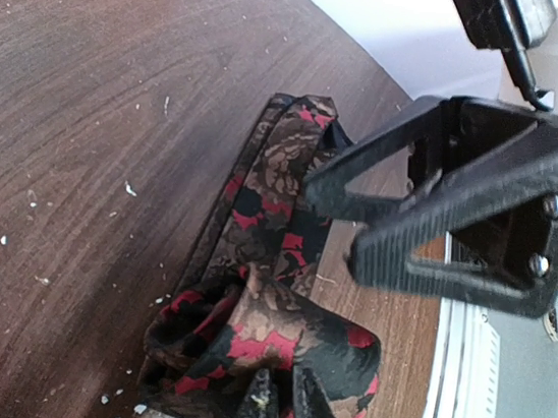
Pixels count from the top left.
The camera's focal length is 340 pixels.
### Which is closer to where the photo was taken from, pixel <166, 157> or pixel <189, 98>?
pixel <166, 157>

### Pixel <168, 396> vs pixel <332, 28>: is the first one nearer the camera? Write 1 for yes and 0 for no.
1

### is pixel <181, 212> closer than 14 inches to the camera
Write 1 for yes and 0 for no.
1

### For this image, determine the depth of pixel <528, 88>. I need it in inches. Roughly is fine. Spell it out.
four inches

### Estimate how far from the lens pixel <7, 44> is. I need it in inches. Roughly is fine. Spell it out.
six inches

